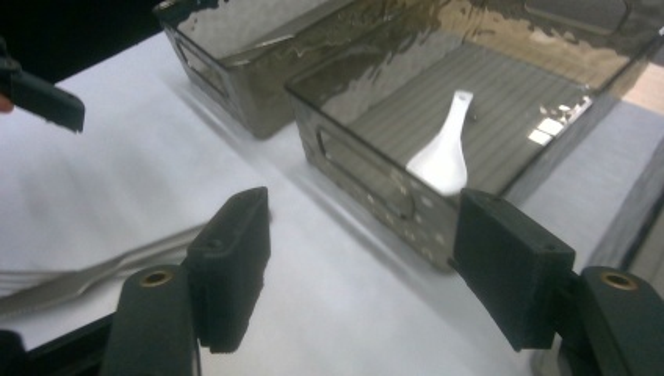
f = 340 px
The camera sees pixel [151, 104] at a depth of 36.1 cm.
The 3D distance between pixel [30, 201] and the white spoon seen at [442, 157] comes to 35.4 cm.
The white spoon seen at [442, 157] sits 25.3 cm from the camera.
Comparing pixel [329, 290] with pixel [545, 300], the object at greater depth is pixel [329, 290].
